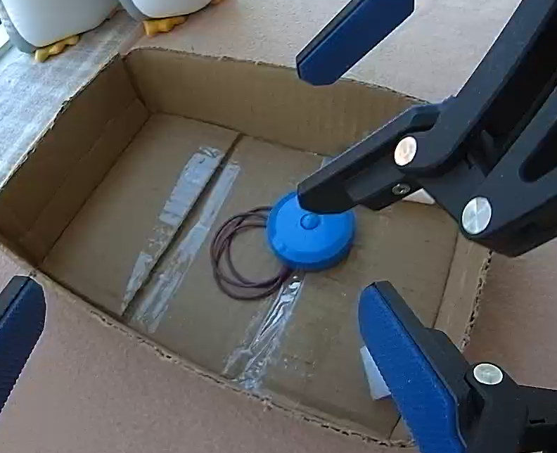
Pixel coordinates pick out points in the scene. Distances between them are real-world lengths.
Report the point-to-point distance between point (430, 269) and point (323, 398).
9.0 centimetres
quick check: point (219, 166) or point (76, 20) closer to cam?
Point (219, 166)
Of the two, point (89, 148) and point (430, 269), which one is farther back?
Point (89, 148)
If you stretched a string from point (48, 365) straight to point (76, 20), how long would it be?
37.7 centimetres
